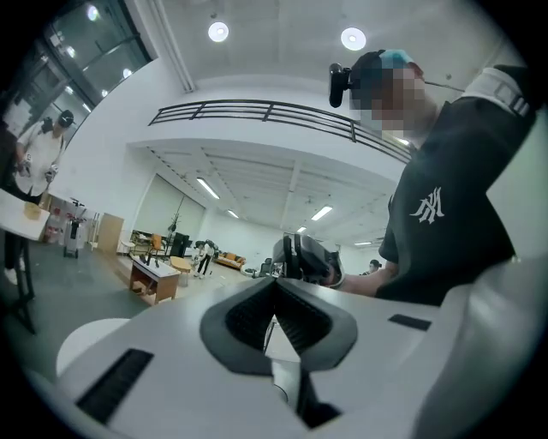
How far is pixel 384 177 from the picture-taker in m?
1.448

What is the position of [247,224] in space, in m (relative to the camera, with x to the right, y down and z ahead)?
(-1.249, 0.373, 6.414)

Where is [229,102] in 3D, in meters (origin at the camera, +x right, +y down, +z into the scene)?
(-0.854, -2.285, 2.013)

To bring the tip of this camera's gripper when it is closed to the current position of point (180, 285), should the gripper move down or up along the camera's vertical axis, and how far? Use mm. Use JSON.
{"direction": "down", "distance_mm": 1526}

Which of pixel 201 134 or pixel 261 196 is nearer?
pixel 201 134

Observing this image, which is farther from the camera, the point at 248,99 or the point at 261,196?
the point at 261,196

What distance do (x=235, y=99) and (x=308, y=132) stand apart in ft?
6.296

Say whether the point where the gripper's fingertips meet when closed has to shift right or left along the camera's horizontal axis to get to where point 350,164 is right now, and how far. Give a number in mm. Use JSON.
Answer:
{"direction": "right", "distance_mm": 1009}

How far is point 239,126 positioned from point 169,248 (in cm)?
476.2

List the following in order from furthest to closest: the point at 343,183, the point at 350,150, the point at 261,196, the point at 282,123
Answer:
the point at 261,196, the point at 343,183, the point at 282,123, the point at 350,150

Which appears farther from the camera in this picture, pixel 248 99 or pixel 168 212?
pixel 168 212

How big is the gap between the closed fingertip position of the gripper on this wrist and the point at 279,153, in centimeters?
180.1

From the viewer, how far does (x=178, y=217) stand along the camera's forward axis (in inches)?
168.99

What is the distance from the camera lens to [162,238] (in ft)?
11.811

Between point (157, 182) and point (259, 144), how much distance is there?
3.562 metres

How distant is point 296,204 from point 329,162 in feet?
6.984

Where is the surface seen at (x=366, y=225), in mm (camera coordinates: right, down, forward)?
(3139, 279, 3801)

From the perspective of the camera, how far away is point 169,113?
2043 mm

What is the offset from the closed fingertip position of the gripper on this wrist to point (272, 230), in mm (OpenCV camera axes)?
(-10, 614, 6266)

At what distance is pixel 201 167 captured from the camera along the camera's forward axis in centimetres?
283.2

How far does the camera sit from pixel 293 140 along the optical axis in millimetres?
1571

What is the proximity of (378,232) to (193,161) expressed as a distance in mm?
6368

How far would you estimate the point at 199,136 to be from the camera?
1625 mm

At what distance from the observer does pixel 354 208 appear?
3062mm

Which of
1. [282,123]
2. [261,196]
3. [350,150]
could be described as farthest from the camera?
[261,196]

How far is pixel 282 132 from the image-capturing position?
160.9 cm

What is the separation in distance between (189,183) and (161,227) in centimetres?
179.0
